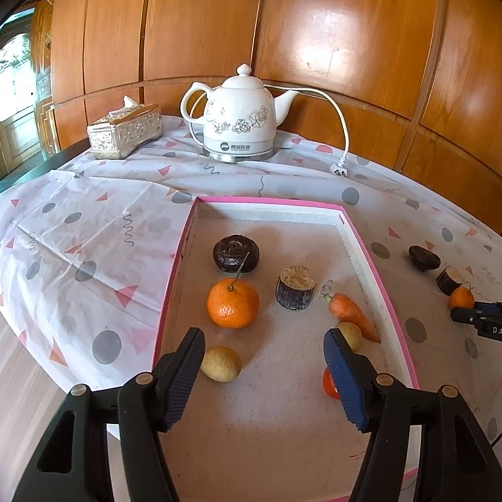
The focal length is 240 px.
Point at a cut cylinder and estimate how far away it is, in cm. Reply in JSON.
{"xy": [295, 288], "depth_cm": 19.4}
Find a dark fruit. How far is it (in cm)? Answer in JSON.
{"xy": [236, 253], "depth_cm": 21.7}
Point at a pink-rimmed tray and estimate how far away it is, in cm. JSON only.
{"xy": [358, 247], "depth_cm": 24.6}
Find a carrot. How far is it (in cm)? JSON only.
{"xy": [354, 315], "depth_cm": 19.3}
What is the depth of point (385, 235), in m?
0.318
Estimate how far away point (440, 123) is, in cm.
33.7
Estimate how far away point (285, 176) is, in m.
0.356
